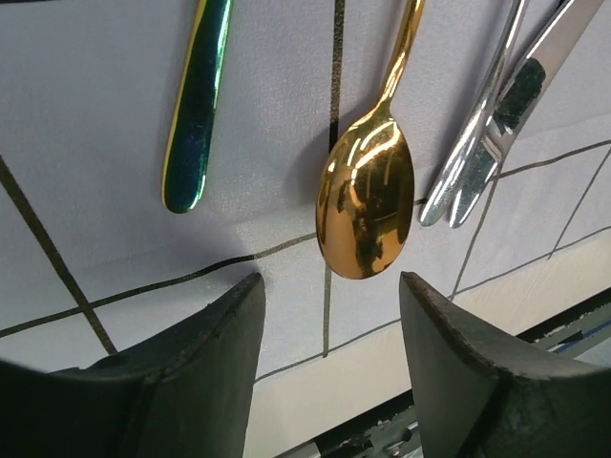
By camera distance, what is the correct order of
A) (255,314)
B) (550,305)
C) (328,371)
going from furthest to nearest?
(550,305) → (328,371) → (255,314)

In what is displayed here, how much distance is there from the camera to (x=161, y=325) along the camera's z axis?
14.6 cm

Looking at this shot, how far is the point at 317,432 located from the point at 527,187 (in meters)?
0.205

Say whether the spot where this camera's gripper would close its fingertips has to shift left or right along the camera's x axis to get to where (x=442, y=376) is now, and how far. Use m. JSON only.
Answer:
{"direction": "right", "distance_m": 0.020}

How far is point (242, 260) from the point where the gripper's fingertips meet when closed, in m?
0.033

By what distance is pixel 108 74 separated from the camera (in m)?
0.090

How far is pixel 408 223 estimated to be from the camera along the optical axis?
142mm

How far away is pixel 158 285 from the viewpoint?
13.4 centimetres

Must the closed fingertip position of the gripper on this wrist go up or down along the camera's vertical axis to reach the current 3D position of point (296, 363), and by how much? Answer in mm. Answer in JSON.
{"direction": "down", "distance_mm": 48}

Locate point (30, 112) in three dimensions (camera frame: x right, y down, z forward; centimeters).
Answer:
(-5.7, -2.4, 8.9)

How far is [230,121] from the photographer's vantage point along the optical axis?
108 mm

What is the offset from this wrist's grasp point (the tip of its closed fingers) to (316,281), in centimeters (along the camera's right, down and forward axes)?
(-0.5, 0.3, 1.8)

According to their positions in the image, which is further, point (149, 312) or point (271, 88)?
point (149, 312)

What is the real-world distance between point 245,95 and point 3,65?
4.8 centimetres

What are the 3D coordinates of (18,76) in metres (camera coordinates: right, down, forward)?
(-0.056, -0.030, 0.084)

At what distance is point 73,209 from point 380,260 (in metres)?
0.093

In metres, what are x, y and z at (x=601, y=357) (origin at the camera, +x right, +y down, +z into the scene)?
(0.435, 0.189, 0.567)

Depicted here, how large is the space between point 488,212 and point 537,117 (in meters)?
0.048

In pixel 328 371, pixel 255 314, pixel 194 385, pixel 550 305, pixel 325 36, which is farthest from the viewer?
pixel 550 305

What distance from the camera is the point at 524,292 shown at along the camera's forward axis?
0.918 ft

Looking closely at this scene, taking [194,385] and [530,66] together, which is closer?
[194,385]

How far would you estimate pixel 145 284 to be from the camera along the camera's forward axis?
5.16 inches

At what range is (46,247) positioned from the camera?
4.31 inches

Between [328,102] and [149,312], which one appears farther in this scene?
[149,312]

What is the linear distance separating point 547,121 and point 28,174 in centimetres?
18.0

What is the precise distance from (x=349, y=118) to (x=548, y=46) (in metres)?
0.077

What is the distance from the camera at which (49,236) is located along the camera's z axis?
0.108m
